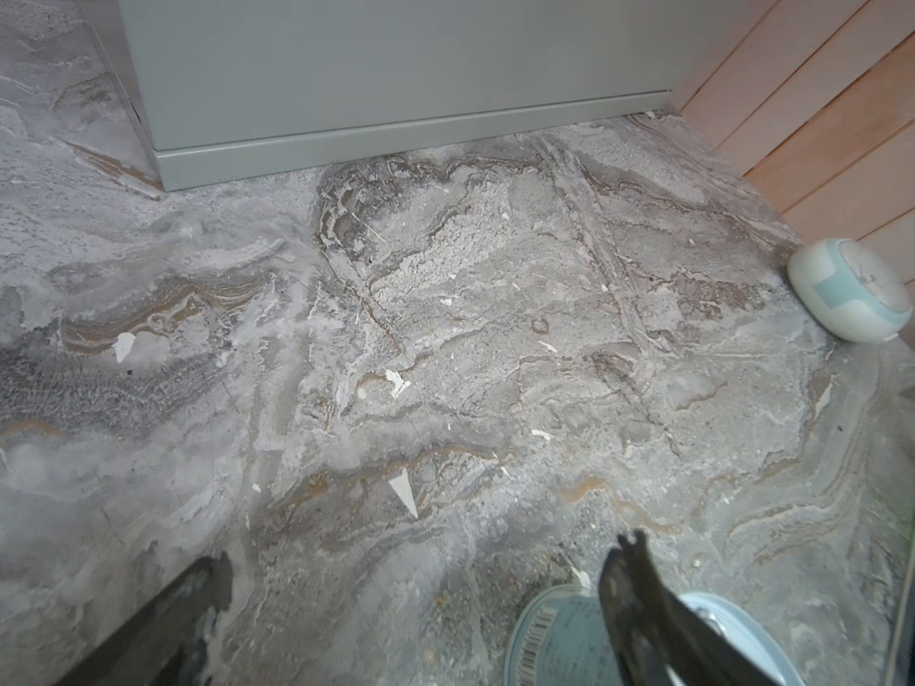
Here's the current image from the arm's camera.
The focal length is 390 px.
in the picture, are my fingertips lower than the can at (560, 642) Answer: No.
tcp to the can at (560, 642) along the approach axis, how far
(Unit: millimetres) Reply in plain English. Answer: For the fingertips to be even with the can at (560, 642), the arm must advance 16 mm.
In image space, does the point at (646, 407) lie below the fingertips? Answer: No.
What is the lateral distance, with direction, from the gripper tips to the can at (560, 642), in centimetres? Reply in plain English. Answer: The left-right offset of the can at (560, 642) with respect to the end effector is 5.5 cm right.
